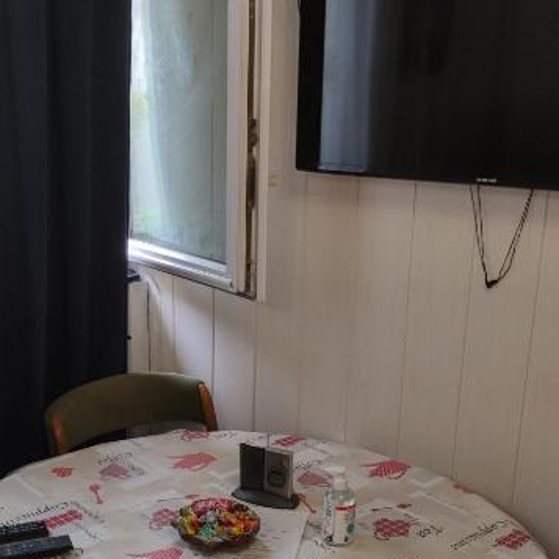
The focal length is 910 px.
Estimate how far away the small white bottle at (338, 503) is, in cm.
184.9
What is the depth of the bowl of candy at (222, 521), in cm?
183.3
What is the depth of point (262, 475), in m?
2.04
